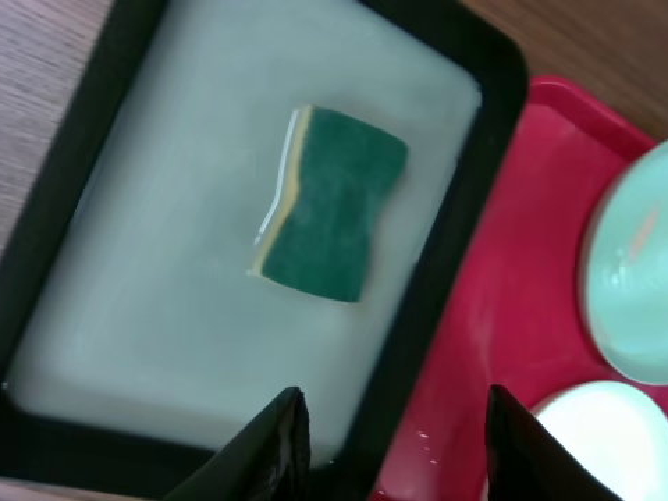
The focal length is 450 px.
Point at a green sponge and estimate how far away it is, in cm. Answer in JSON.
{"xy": [345, 164], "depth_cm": 22.3}
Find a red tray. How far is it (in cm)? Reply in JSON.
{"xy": [512, 341], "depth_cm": 30.4}
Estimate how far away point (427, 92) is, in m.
0.263
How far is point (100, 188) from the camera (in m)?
0.210
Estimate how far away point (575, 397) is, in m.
0.314
